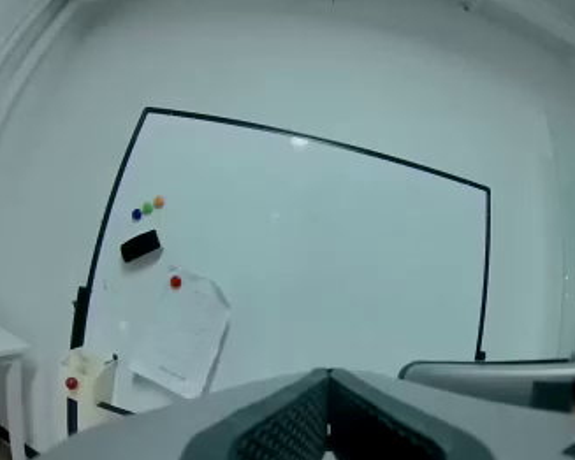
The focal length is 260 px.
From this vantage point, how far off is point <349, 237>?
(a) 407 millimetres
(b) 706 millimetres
b
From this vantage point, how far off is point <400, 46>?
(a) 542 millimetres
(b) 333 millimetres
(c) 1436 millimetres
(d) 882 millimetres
d
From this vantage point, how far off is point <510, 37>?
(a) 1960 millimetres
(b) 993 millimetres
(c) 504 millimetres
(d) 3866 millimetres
b
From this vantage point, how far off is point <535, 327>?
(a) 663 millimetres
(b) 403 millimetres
a
